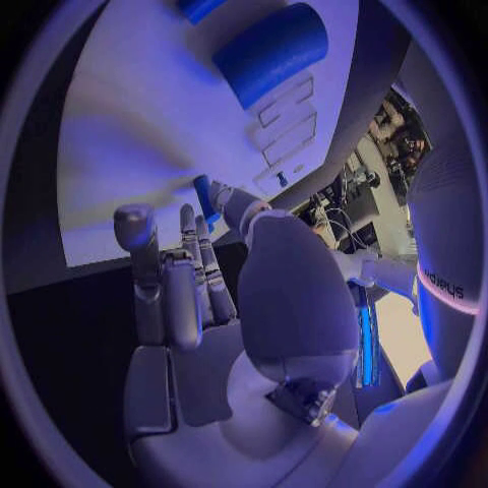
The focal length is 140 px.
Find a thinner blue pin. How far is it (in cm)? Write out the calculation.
Pixel: (202, 185)
Opposite edges: (199, 176), (213, 222)
Size in the image = sqrt((213 - 199)**2 + (222 - 176)**2) = 48 px
Real size ~ 4.2 cm
Distance from the camera = focal length * real size / size in the image = 140 * 4.2 / 48 = 12.2 cm
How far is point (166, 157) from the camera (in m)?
0.096
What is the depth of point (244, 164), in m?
0.163
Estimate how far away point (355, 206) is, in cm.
124.2
